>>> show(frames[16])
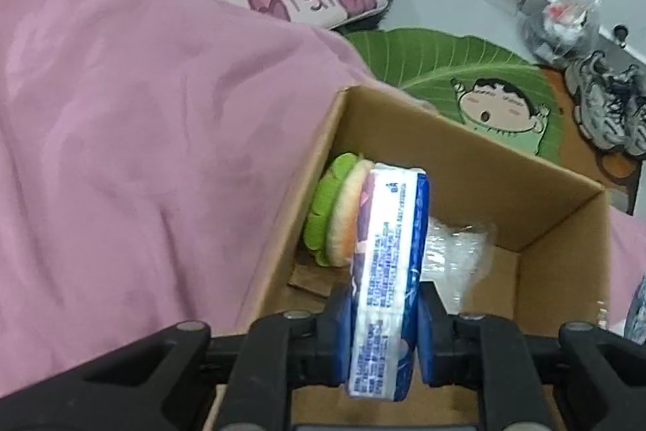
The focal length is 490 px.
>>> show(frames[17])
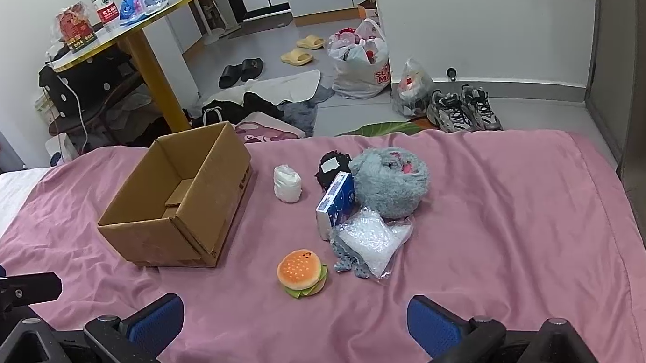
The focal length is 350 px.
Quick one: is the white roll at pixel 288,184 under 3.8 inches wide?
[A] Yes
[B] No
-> [A] Yes
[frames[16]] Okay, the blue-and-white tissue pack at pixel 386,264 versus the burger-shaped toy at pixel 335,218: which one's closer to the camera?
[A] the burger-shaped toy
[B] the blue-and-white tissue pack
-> [B] the blue-and-white tissue pack
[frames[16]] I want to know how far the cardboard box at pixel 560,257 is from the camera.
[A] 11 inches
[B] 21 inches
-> [A] 11 inches
